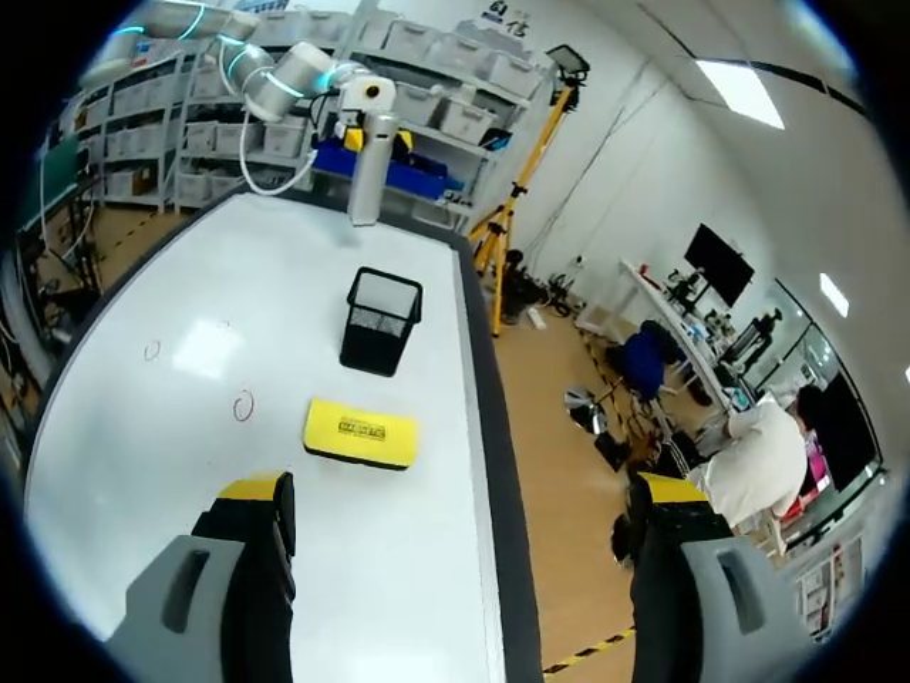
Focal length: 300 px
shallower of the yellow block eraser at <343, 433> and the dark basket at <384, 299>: The yellow block eraser.
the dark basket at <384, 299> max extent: 0.116 m.
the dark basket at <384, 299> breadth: 0.067 m.
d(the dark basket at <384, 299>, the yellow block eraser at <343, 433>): 0.167 m.
